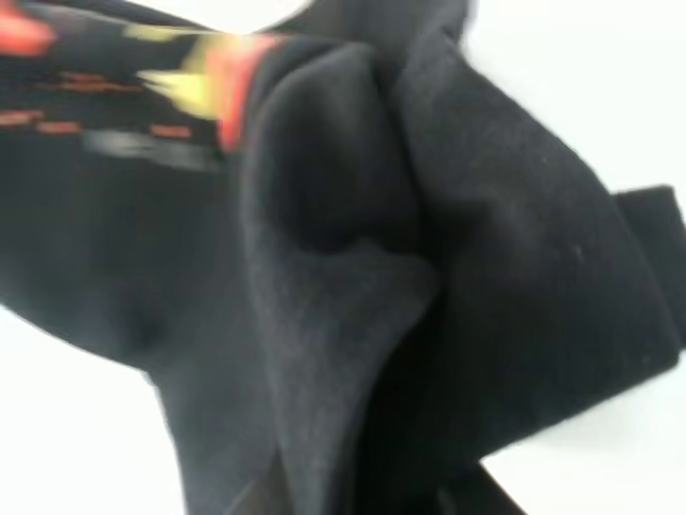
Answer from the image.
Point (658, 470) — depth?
8.4 inches
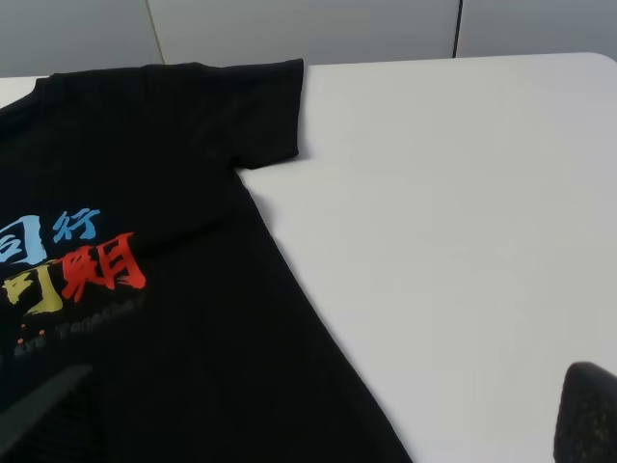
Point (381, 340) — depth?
16.2 inches
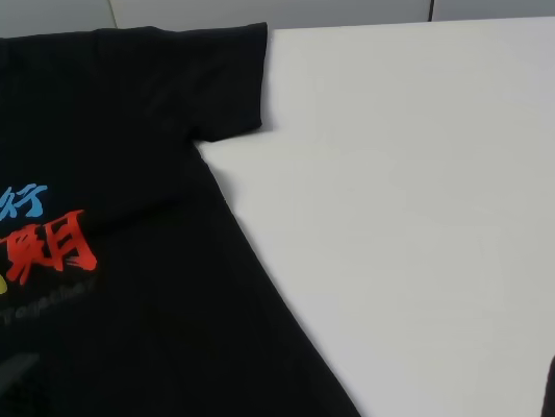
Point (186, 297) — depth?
17.0 inches
